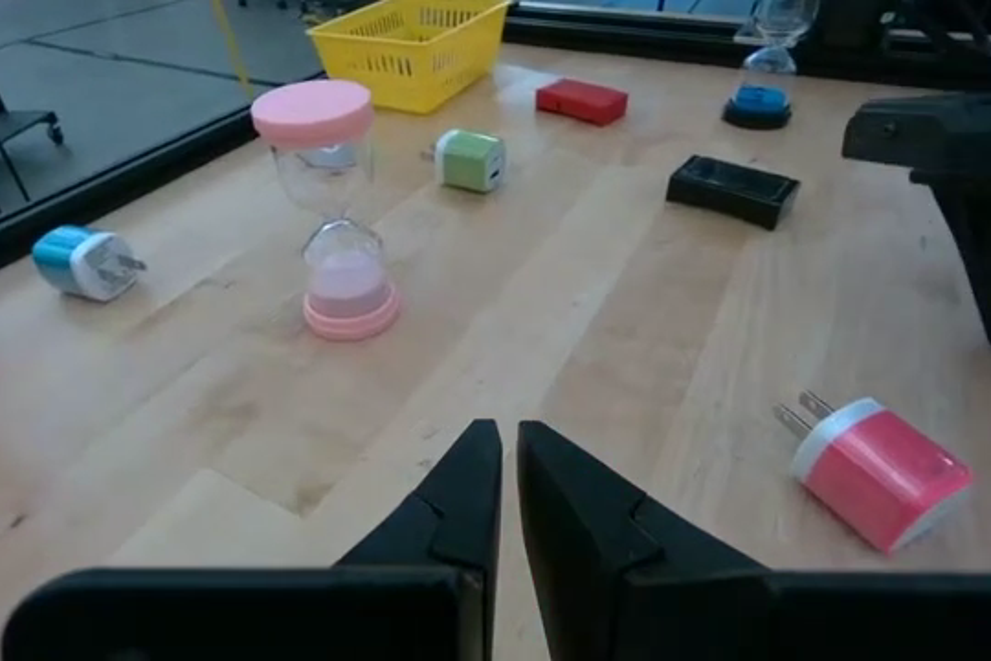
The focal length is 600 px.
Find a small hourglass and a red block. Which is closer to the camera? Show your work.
Small hourglass: at (311, 116), depth: about 20.4 cm
Red block: at (588, 101), depth: about 43.0 cm
Compare the depths: 20.4 < 43.0
Closer to the camera: small hourglass
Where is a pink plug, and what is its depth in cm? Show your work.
Location: (870, 465)
Edge pixels: (826, 503), (900, 417)
Size in pixels = sqrt((900 - 826)^2 + (503 - 417)^2) = 113 px
Real size: about 3.4 cm
Depth = focal length * real size / size in pixels = 600 * 3.4 / 113 = 18.1 cm
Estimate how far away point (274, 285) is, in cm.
29.9
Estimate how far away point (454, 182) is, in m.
0.363
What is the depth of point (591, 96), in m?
0.437
